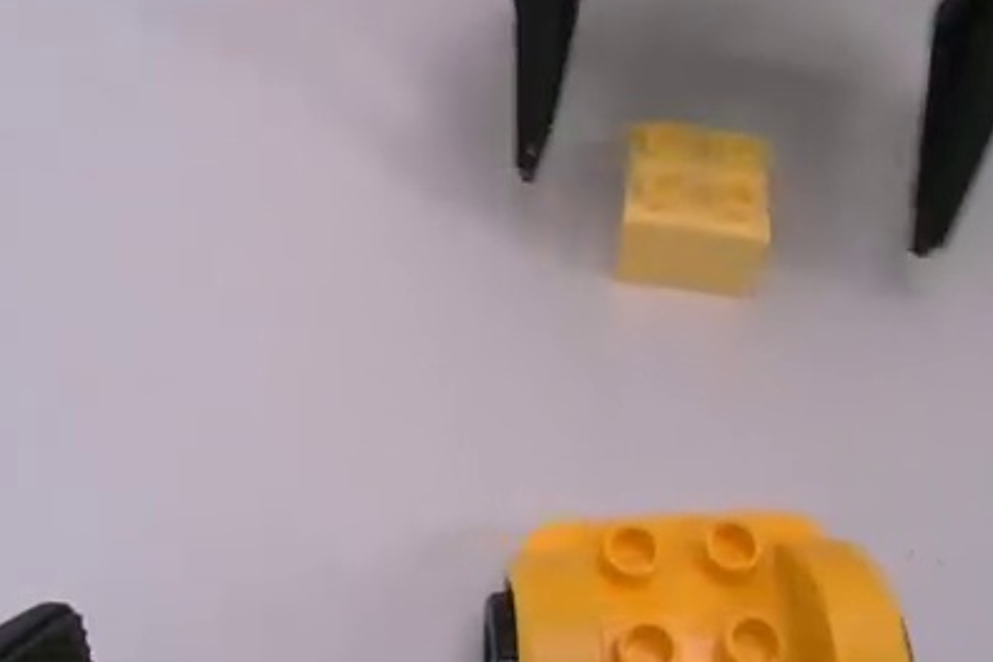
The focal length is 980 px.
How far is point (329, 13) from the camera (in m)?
0.281
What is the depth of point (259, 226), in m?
0.222
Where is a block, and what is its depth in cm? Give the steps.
Position in the image: (698, 209)
Opposite edges: (690, 289), (706, 130)
Size in pixels = √((706 − 690)² + (289 − 130)²) = 160 px
True size ≈ 3.8 cm
Distance = focal length × true size ÷ size in pixels = 980 × 3.8 ÷ 160 = 23.3 cm
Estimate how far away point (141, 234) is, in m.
0.216
